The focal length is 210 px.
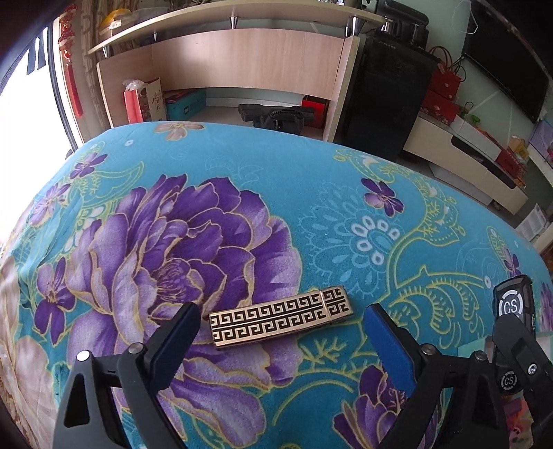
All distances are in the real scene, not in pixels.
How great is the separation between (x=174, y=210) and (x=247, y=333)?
11.3cm

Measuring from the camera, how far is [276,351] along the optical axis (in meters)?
0.109

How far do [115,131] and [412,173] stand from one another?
1.476 ft

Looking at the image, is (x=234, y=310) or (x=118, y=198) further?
(x=118, y=198)

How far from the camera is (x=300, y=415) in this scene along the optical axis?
0.088 meters

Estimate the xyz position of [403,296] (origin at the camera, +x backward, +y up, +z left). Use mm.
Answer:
(-132, -39, -90)

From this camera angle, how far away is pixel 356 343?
0.114 meters

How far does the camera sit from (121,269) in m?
0.121

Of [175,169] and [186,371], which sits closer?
[186,371]

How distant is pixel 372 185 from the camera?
0.189 m

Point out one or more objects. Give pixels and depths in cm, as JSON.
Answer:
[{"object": "gold key-pattern lighter", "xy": [281, 320], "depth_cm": 10.8}, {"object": "flowered blanket", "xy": [345, 207], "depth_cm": 16.9}]

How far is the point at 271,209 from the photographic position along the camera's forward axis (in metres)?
0.163

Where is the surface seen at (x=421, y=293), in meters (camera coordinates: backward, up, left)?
(-0.135, -0.038, -0.109)

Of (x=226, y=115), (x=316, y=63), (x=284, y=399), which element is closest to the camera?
(x=284, y=399)

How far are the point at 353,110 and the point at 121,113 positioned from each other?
127.8 cm

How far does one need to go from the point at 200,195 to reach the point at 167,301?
0.091m

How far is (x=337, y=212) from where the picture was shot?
0.544 ft

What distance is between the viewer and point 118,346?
0.304 ft
